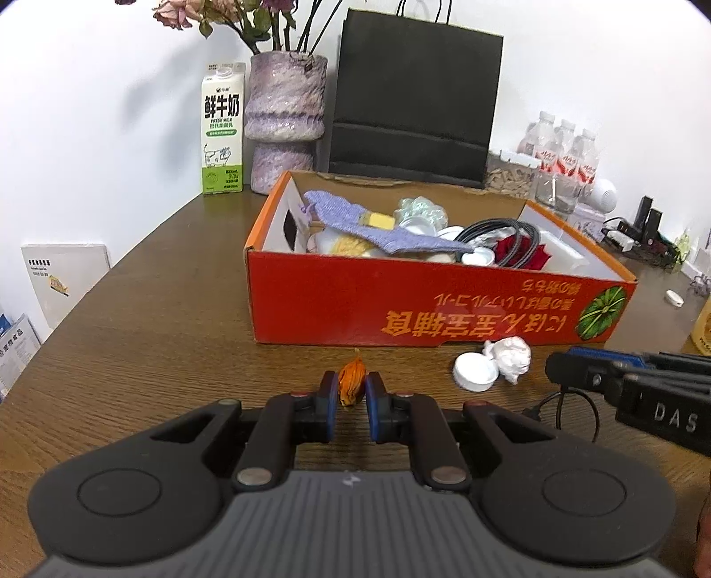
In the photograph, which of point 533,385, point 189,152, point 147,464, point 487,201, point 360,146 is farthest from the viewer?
point 189,152

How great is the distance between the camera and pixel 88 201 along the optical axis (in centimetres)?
61.6

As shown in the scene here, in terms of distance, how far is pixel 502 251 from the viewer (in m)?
0.28

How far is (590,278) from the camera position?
0.693 feet

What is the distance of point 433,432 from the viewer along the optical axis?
77 millimetres

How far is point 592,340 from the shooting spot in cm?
25.5

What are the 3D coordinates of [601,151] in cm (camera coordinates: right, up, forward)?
(58.4, 34.4, 55.9)

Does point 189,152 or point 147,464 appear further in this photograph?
point 189,152

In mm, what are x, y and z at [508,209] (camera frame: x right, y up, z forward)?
(218, 123, 417)

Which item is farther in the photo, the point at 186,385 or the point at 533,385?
the point at 533,385

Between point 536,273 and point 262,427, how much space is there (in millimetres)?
202

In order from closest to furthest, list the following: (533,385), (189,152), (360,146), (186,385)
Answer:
1. (186,385)
2. (533,385)
3. (360,146)
4. (189,152)

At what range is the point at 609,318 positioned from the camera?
0.787ft

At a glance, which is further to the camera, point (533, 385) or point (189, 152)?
point (189, 152)

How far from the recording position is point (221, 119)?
0.47 m

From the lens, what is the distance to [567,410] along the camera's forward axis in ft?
0.62

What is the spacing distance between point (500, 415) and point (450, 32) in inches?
21.69

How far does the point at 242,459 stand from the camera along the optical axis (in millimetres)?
63

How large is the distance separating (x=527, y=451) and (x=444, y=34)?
1.841 ft

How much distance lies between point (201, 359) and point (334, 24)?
598 mm

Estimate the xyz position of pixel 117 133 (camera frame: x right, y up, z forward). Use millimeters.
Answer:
(-527, 368, 537)

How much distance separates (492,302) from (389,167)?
359mm

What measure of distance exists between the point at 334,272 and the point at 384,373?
0.07 m
